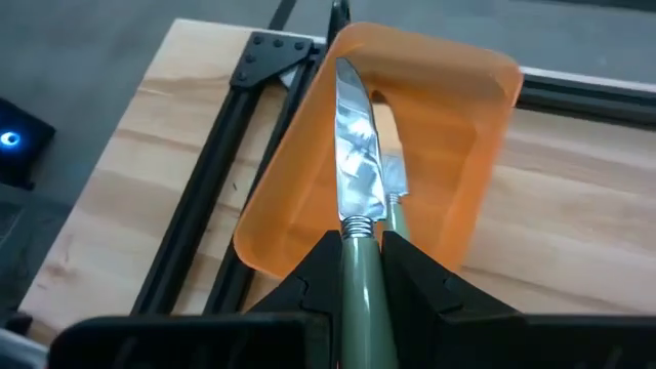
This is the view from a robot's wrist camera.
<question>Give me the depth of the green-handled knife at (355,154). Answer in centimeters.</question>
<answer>12.2</answer>
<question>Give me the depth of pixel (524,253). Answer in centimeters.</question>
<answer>23.1</answer>
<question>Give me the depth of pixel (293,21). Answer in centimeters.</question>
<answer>145.1</answer>
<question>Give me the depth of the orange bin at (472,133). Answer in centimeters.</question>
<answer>26.5</answer>
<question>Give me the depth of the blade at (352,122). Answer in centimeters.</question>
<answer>13.3</answer>
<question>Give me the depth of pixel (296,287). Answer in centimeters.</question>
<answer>6.8</answer>
